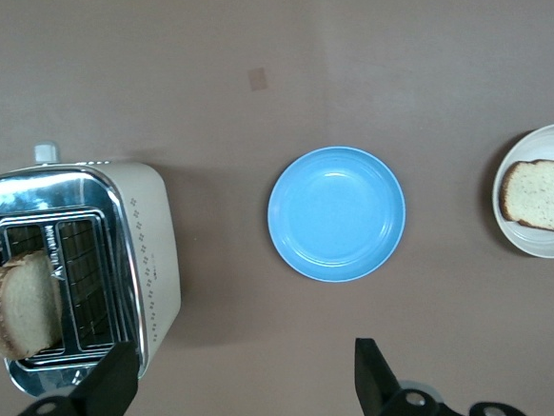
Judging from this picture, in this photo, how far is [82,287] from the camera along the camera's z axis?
399 mm

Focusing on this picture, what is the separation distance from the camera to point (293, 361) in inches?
23.20

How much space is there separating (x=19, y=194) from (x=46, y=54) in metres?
0.27

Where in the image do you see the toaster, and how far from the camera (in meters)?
(148, 251), 0.423 meters

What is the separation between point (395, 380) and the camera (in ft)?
0.39

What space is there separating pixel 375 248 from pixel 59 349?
42.3 centimetres

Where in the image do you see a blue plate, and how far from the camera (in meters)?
(337,213), 0.550 meters

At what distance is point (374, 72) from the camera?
53.2 centimetres

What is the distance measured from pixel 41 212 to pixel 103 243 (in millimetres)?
67

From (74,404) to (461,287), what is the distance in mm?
591

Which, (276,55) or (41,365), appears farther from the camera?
(276,55)

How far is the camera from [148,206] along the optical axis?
1.458ft

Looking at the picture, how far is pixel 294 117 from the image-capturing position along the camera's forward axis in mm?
536

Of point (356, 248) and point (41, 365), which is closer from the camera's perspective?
point (41, 365)

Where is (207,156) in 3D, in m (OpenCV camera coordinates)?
(-0.103, -0.075, 0.539)

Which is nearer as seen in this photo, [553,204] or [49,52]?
[49,52]

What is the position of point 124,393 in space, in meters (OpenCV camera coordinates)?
(-0.057, 0.070, 0.137)

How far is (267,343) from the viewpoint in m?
0.58

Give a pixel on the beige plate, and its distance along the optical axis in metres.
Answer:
(525, 246), 0.555 metres

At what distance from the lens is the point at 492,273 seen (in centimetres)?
58.0
